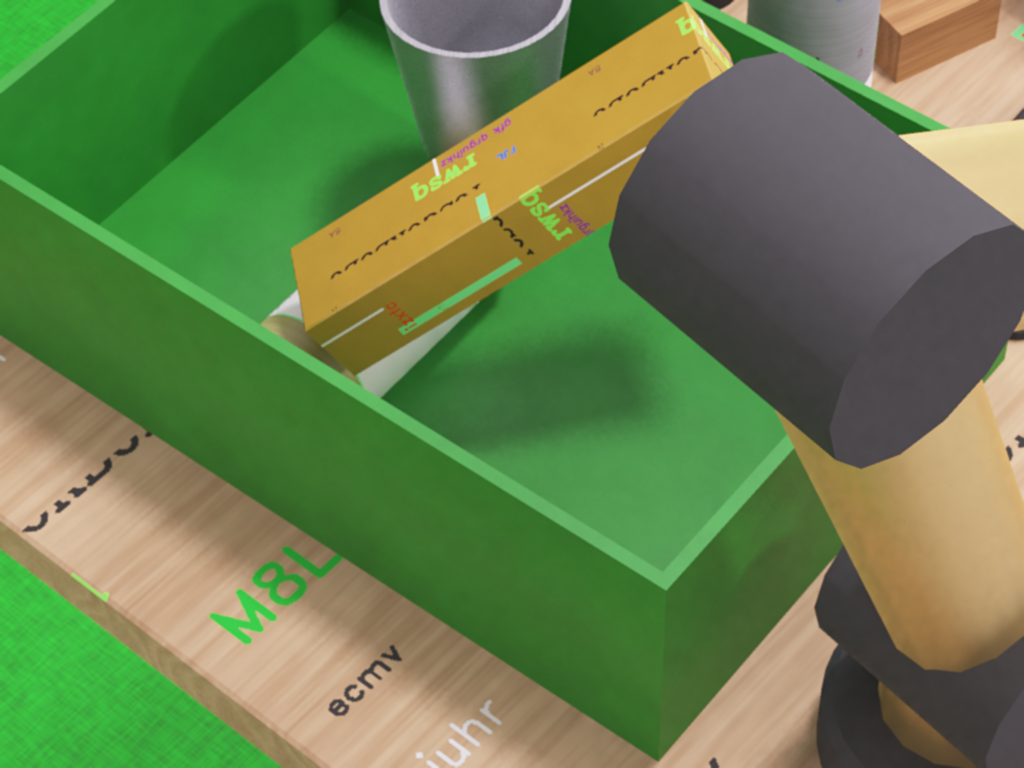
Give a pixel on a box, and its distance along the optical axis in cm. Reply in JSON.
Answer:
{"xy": [498, 197], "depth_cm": 111.3}

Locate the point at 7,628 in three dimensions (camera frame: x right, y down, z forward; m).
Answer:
(-0.363, 0.176, 2.025)

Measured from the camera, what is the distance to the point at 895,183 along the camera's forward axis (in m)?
0.749

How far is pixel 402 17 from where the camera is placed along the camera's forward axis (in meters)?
1.225

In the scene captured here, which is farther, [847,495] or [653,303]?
[847,495]

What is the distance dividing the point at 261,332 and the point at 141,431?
144mm

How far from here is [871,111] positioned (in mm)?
1185

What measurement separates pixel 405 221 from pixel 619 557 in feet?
0.606

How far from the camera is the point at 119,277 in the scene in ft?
3.765

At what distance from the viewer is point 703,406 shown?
4.027 ft

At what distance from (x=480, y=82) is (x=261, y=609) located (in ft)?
0.786

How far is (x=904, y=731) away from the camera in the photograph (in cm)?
107.4

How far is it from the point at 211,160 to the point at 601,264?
0.195 meters

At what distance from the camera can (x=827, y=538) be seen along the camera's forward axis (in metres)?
1.158

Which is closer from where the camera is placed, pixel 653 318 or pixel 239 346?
pixel 239 346

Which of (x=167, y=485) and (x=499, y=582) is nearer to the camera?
(x=499, y=582)

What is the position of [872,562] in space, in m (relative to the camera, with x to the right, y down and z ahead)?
(0.118, 0.059, 0.923)

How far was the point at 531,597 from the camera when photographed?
1.097 m
